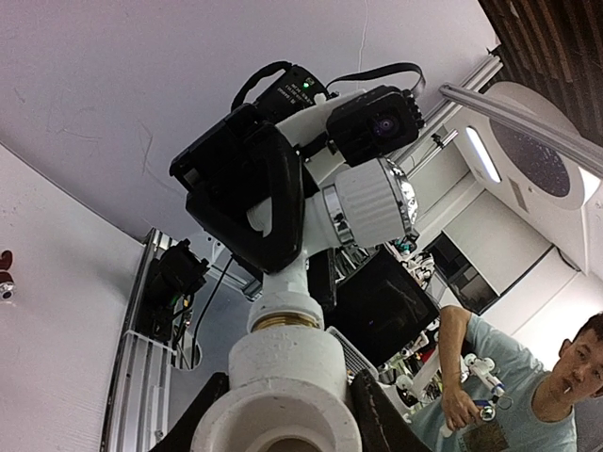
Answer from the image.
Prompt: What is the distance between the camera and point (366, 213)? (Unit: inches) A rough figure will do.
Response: 5

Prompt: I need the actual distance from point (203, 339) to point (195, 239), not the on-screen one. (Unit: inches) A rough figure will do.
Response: 9

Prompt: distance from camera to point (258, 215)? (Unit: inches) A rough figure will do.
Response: 6

